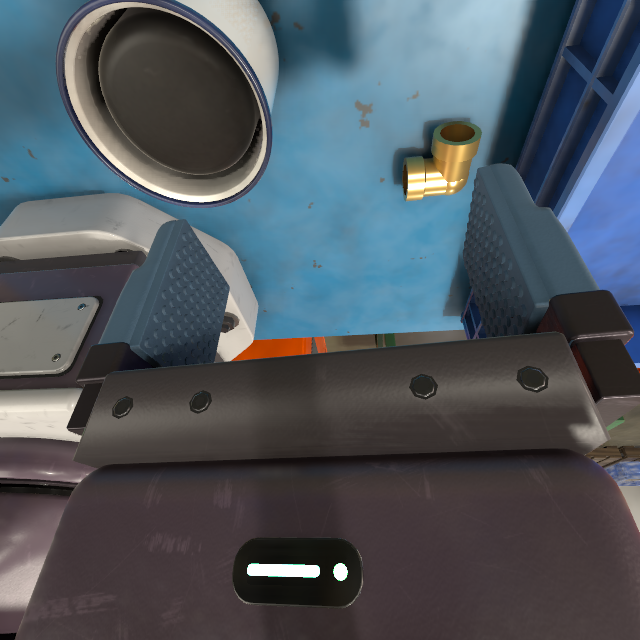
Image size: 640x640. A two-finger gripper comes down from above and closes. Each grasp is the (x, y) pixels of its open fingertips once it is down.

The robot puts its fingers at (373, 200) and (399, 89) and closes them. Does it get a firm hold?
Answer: No

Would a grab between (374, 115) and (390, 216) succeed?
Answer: No

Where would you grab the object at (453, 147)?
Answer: [[437, 93], [444, 202]]

